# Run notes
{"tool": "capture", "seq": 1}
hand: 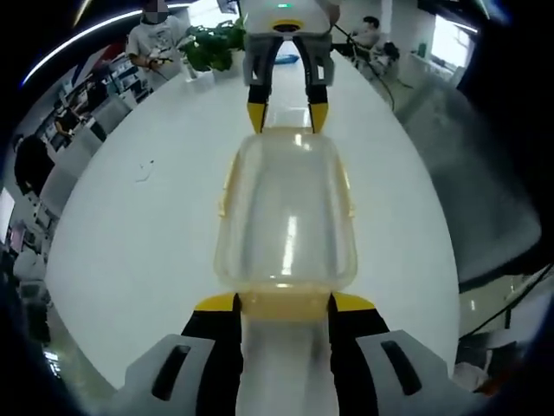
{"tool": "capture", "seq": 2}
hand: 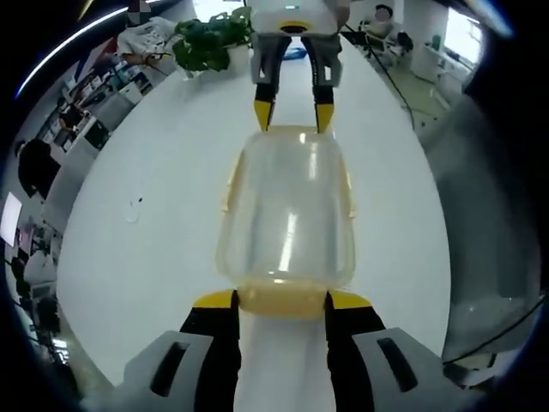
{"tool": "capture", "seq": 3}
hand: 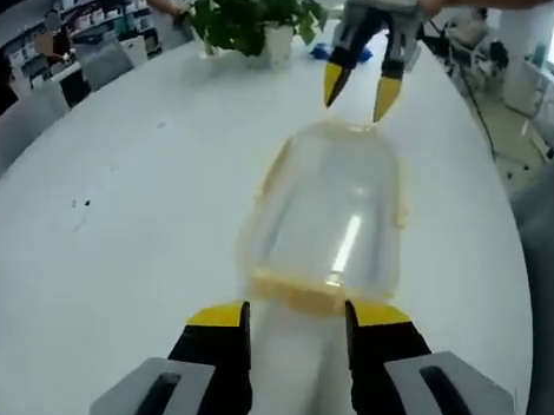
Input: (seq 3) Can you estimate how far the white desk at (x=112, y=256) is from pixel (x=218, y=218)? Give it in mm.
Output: 138 millimetres
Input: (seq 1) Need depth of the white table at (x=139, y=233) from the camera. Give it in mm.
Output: 241 millimetres
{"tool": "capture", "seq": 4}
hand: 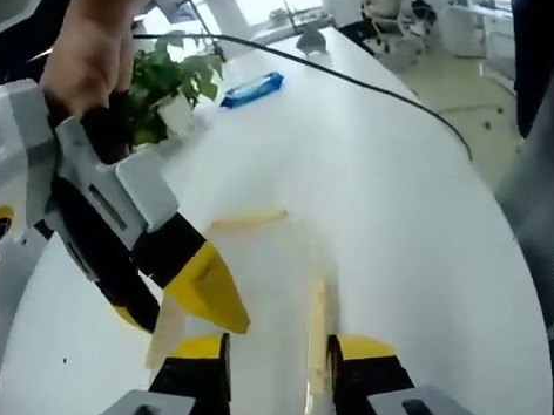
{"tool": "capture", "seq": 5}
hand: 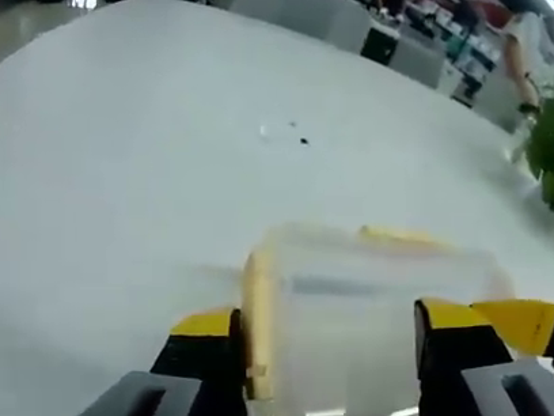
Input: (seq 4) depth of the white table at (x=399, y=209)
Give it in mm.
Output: 228 millimetres
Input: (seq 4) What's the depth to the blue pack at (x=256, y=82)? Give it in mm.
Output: 643 millimetres
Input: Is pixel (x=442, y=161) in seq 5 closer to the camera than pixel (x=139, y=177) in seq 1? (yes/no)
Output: No
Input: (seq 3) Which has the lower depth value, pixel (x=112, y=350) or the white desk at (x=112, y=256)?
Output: Pixel (x=112, y=350)
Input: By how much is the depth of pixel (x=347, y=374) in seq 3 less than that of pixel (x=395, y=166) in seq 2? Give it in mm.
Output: 114 millimetres
